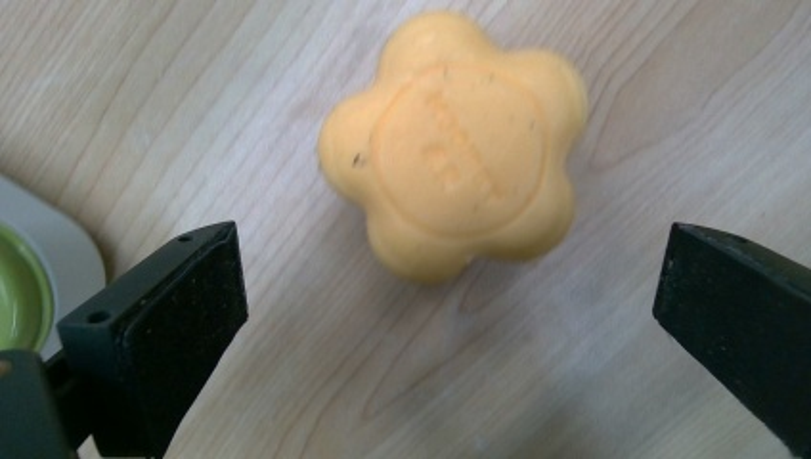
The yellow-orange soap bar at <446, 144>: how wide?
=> It measures about 5.8 cm.
